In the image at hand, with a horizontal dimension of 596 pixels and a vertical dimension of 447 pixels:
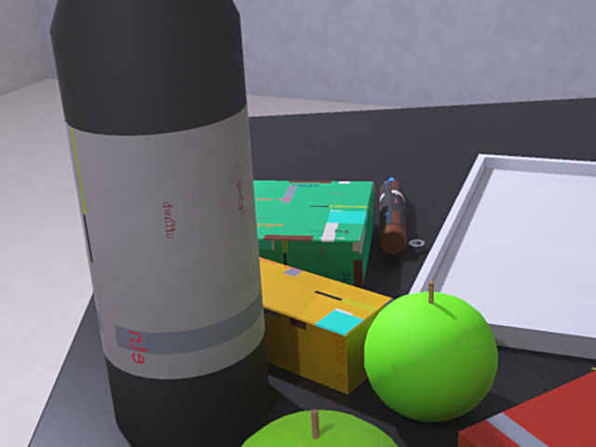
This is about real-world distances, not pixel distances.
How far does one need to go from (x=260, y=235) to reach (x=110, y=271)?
0.173 metres

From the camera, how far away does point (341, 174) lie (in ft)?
2.284

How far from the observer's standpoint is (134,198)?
1.089ft

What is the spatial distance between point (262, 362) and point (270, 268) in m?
0.084

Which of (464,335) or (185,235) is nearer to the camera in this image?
(185,235)

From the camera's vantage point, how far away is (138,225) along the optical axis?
337mm

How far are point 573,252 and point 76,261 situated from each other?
5.647ft

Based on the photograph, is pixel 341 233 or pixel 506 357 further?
pixel 341 233

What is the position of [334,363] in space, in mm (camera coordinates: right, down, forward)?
(18, 68, 413)

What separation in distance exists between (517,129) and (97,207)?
0.527 meters

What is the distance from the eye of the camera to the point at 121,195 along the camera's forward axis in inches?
13.10

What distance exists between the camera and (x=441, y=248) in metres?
0.536

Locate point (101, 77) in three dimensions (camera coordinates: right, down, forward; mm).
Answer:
(-73, -54, 314)

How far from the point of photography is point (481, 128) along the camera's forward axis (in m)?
0.787

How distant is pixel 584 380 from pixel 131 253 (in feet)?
0.590

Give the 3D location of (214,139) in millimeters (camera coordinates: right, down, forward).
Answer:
(-33, -33, 333)

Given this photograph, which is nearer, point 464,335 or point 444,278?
point 464,335

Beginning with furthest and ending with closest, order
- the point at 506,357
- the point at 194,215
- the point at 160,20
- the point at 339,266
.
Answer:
the point at 339,266 → the point at 506,357 → the point at 194,215 → the point at 160,20

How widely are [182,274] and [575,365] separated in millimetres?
212

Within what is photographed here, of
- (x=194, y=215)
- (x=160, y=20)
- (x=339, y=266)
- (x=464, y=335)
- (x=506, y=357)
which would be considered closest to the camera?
(x=160, y=20)

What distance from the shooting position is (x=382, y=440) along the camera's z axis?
289mm

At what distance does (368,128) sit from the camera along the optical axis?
2.640 feet

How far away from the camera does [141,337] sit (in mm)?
359
